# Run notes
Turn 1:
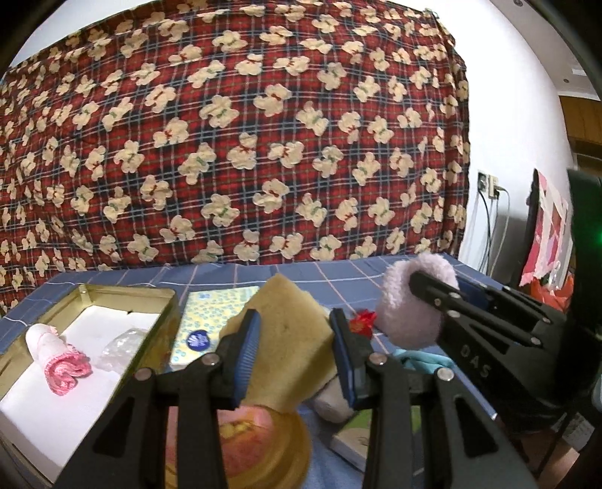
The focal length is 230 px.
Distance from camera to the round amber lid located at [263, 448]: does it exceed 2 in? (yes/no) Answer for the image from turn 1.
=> Yes.
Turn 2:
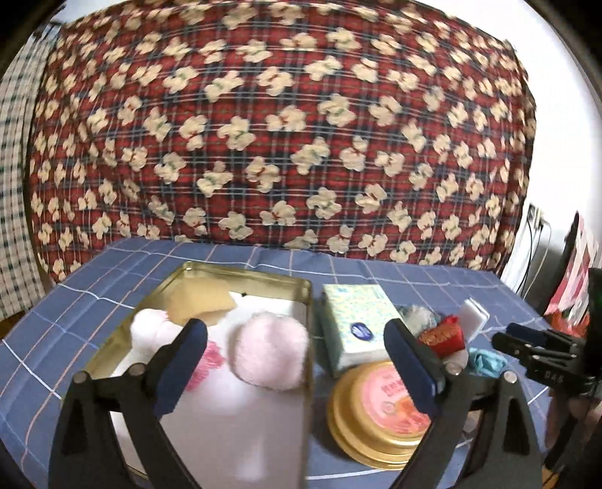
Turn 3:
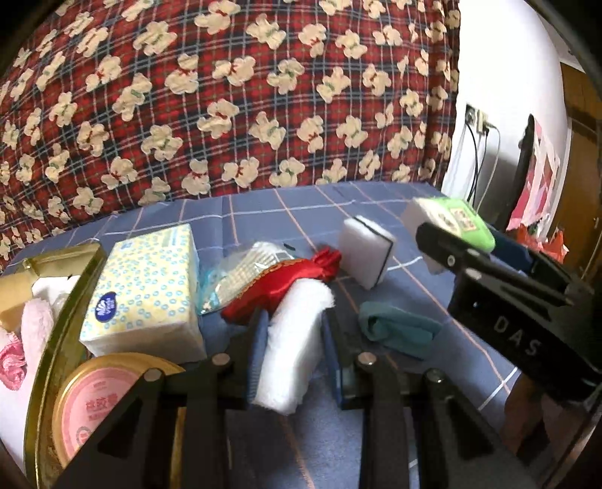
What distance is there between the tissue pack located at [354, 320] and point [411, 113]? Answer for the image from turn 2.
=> 19 in.
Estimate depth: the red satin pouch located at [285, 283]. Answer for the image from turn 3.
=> 5 in.
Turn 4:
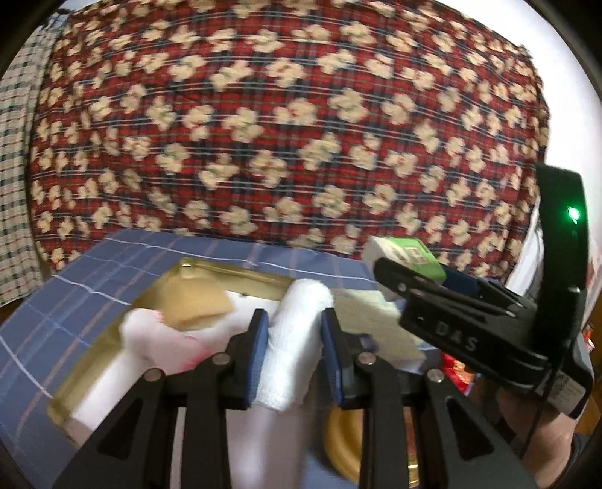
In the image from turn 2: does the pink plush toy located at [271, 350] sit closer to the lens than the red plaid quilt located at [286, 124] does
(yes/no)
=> Yes.
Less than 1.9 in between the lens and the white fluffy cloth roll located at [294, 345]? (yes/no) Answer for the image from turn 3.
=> No.
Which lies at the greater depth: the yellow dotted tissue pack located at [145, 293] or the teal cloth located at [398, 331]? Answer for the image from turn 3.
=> The teal cloth.
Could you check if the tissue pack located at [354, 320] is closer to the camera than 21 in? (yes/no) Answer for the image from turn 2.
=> Yes.
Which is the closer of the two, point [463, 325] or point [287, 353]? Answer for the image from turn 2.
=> Point [287, 353].
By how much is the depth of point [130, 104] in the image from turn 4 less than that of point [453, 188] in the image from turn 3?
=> 12 in.
